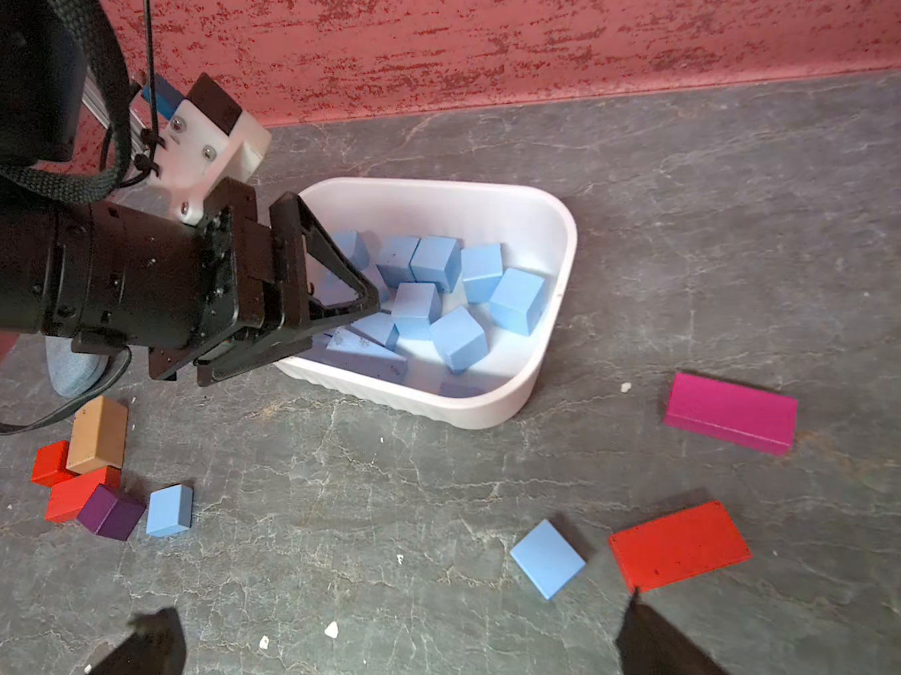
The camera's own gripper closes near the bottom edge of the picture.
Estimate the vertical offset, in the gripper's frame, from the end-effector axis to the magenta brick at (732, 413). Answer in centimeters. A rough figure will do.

Down: 4 cm

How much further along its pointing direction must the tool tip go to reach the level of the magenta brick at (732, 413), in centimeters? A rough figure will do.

~16 cm

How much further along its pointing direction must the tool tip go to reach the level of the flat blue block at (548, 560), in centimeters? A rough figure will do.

~12 cm

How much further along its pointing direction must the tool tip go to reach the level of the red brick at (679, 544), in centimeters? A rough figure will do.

~12 cm

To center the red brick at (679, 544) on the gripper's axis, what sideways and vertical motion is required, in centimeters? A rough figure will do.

Right: 15 cm, down: 9 cm

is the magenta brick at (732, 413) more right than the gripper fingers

Yep

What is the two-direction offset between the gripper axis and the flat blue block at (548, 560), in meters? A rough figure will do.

Right: 0.08 m, down: 0.11 m

